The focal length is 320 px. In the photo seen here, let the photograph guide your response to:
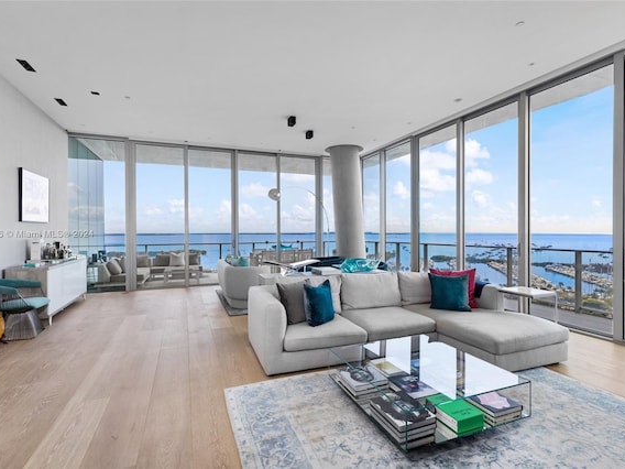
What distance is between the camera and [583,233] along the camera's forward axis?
155 inches

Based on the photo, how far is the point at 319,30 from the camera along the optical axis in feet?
9.55

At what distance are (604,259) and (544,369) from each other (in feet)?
6.21

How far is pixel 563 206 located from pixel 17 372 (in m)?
5.99

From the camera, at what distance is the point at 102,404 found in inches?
86.9

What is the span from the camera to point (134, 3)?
8.25 ft

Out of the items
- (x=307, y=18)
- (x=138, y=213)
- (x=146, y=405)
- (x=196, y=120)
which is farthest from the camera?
(x=138, y=213)

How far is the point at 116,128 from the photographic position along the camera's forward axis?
18.4 feet

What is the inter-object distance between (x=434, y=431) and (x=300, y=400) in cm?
90

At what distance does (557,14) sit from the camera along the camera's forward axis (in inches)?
109

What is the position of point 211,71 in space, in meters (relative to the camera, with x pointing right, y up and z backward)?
(-1.15, 1.86, -3.62)

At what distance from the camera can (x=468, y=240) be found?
5339 mm

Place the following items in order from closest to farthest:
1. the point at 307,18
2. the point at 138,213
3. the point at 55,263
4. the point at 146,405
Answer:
the point at 146,405
the point at 307,18
the point at 55,263
the point at 138,213

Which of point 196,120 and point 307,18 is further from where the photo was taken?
point 196,120

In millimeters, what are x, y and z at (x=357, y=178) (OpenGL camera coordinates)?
(931, 1172, -6763)

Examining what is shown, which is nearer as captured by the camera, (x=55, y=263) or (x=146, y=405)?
(x=146, y=405)

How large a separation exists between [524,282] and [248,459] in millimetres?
4142

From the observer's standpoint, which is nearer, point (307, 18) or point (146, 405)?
point (146, 405)

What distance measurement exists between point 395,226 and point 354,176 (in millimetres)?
1440

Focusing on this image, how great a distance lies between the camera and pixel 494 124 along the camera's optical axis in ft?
16.4

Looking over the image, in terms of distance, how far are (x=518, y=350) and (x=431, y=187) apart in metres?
3.86

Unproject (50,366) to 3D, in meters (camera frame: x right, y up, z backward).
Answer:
(-2.36, -1.18, -2.81)

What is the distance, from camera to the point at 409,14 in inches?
107
